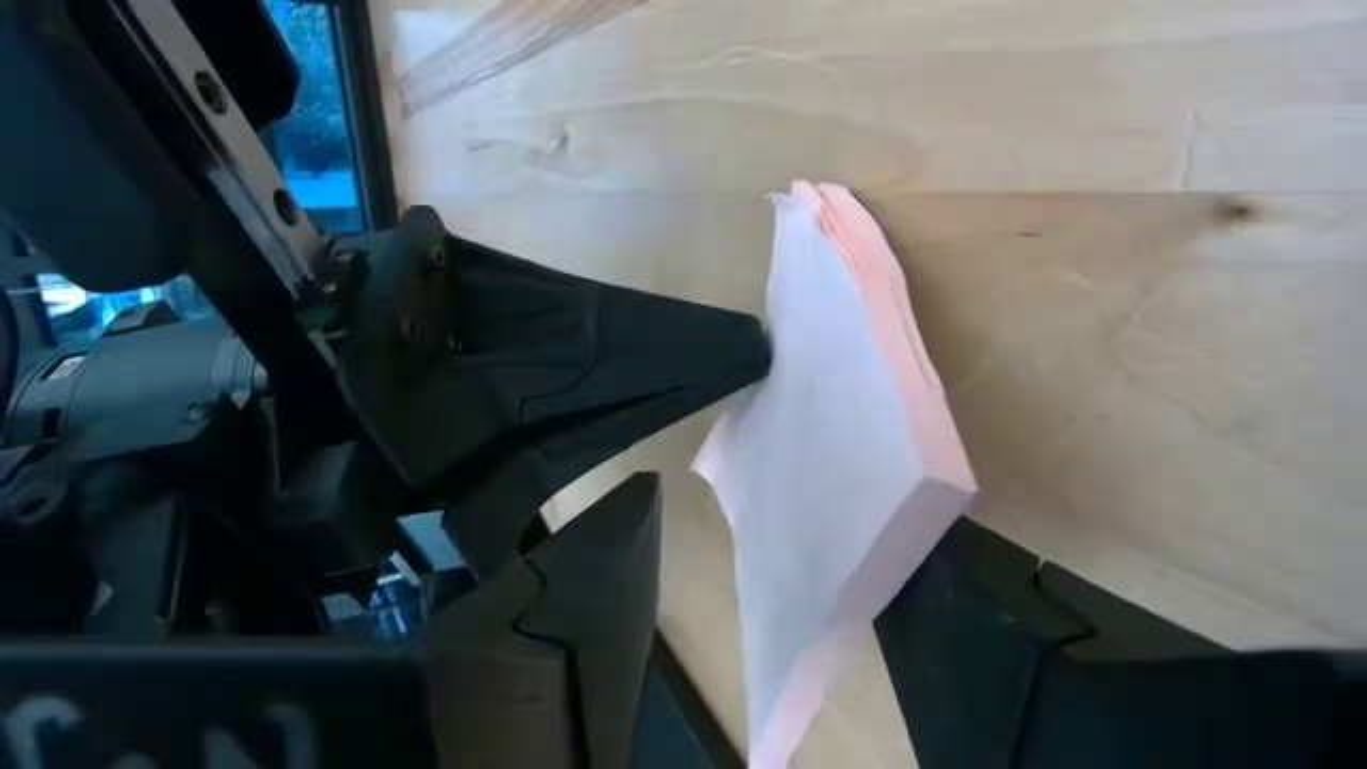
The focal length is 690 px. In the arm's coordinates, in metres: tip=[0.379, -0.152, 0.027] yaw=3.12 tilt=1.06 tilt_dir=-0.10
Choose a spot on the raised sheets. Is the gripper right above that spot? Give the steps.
Raised sheets: at (844, 468)
Going straight down, the gripper lands at: (887, 478)
Gap right in the picture ≈ 0.013 m (measured parallel to the ground, though from here the point appears left of the landing spot)
Gap up in the picture ≈ 0.010 m
Picture right, in the arm's axes = (cos(yaw), sin(yaw)) = (cos(3.12), sin(3.12)) = (-1.000, 0.022)
Picture up, in the arm's axes = (-sin(yaw), cos(yaw)) = (-0.022, -1.000)
Move = gap right × picture right + gap up × picture up = 0.013 × (-1.000, 0.022) + 0.010 × (-0.022, -1.000) = (-0.013, -0.010) m
New position = tip + move = (0.379, -0.152) + (-0.013, -0.010) = (0.366, -0.162) m
Length of the move = √((-0.013)² + (-0.010)²) = 0.016 m
Lined up (within 0.02 m)? 0.016 < 0.02, so yes
